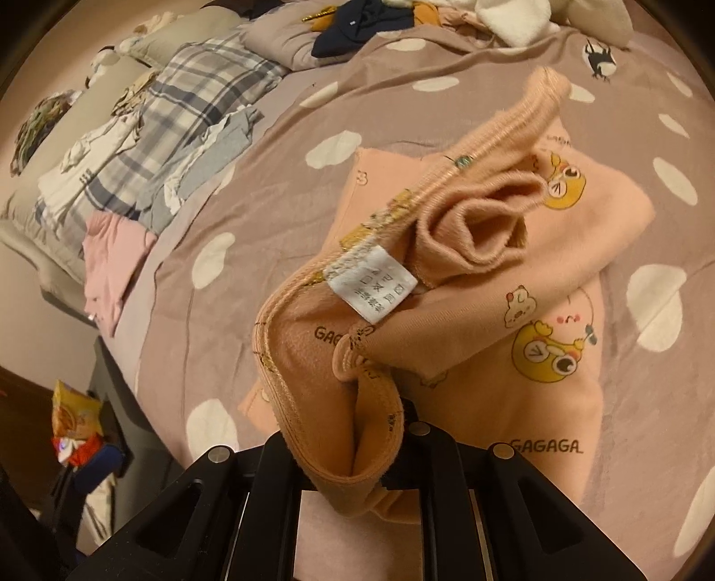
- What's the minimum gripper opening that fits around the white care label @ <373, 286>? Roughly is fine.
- That'd be about 2 cm.
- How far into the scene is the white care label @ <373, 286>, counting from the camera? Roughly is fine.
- I'd say 8 cm.
